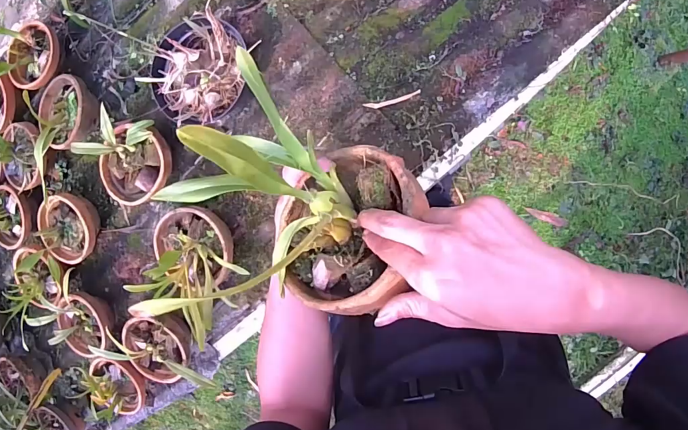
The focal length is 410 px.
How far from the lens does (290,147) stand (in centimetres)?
31.2

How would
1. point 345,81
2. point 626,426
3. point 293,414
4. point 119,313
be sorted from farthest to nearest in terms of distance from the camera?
point 119,313, point 345,81, point 293,414, point 626,426

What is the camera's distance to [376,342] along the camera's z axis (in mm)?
448

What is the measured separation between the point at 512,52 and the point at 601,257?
1.068 metres

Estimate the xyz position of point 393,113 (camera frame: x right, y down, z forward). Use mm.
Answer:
(88, -178, 708)

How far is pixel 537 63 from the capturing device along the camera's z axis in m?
0.674

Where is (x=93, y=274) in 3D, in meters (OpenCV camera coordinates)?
(-0.566, 0.147, 0.807)

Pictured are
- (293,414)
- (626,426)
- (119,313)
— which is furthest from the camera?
(119,313)

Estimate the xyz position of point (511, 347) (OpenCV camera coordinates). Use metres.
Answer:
(0.151, 0.124, 0.342)

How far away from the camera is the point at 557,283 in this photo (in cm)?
24.1

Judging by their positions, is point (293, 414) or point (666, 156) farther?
point (666, 156)

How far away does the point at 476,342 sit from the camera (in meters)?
0.367

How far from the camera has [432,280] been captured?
0.823ft

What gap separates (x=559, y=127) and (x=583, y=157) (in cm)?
14.7

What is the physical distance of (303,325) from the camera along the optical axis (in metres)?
0.434

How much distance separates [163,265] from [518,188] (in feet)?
3.834

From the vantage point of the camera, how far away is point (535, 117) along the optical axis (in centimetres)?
129.1

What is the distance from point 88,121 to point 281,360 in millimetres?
608

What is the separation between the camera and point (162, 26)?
70.2 cm

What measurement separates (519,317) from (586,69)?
137.2cm

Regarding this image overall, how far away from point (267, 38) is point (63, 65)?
478 mm

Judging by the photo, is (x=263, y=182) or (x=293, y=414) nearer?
(x=263, y=182)

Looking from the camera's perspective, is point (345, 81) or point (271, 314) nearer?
point (271, 314)
